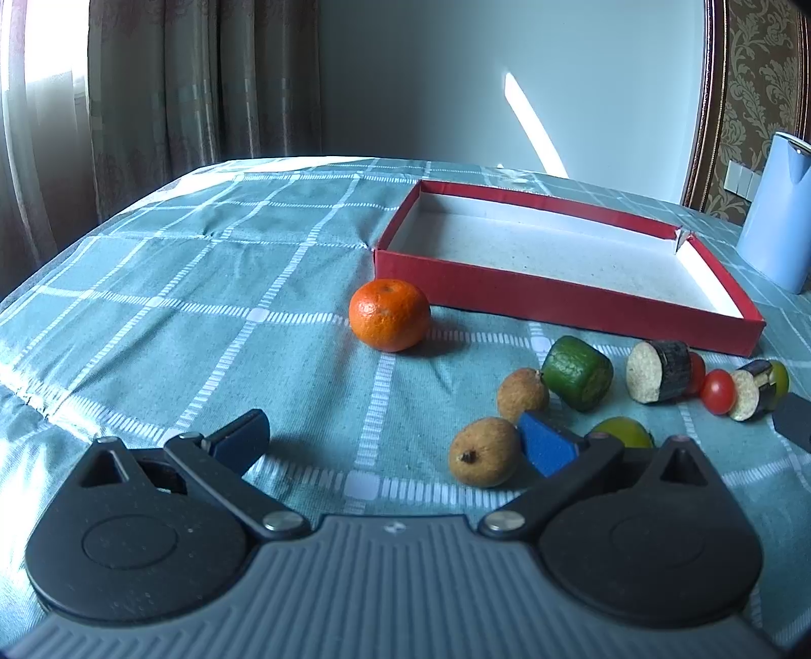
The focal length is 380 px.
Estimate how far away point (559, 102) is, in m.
0.892
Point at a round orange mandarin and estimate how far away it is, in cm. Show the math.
Location: (389, 322)
Edge pixels: (348, 315), (430, 315)
Apparent size = 430 - 348 = 82 px
Actual size ≈ 4.4 cm
Depth = focal length · actual size / apparent size = 380 · 4.4 / 82 = 20.4 cm
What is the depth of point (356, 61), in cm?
103.5
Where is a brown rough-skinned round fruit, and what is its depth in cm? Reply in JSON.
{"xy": [484, 451], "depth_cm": 13.2}
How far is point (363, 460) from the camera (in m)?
0.151
